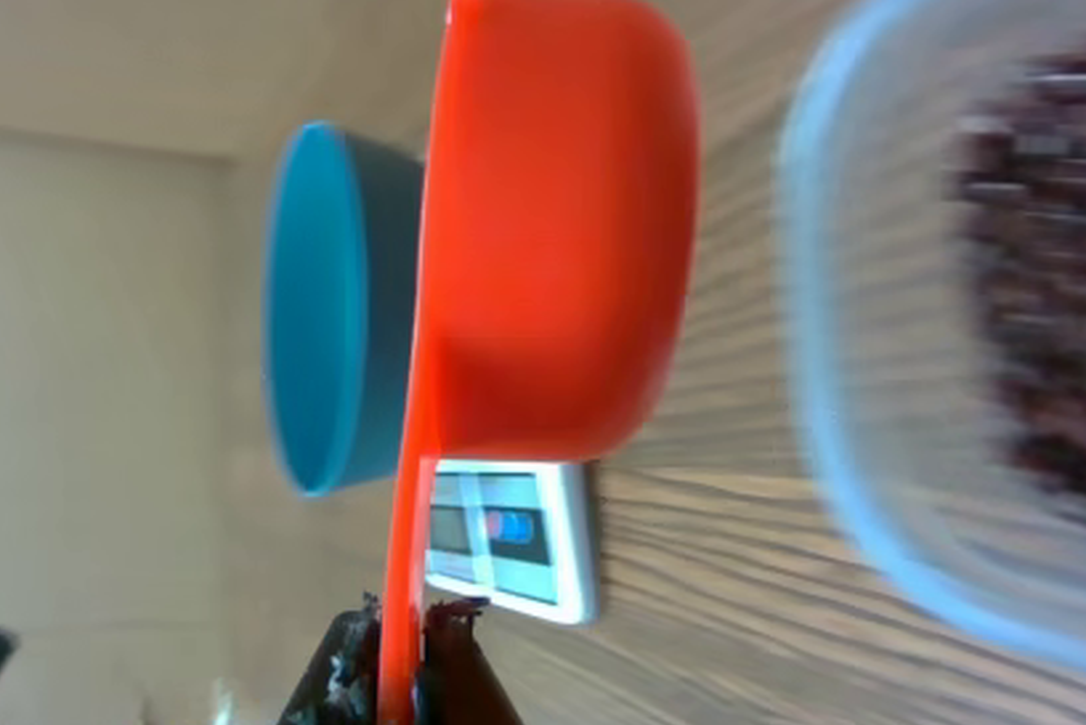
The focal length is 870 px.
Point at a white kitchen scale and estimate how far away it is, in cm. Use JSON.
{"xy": [511, 556], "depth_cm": 38.7}
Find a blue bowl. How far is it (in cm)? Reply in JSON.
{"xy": [319, 397], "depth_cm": 45.5}
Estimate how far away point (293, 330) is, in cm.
46.6
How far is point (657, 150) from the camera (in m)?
0.09
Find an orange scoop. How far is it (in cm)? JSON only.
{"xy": [556, 232], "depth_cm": 9.1}
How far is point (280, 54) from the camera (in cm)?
84.0
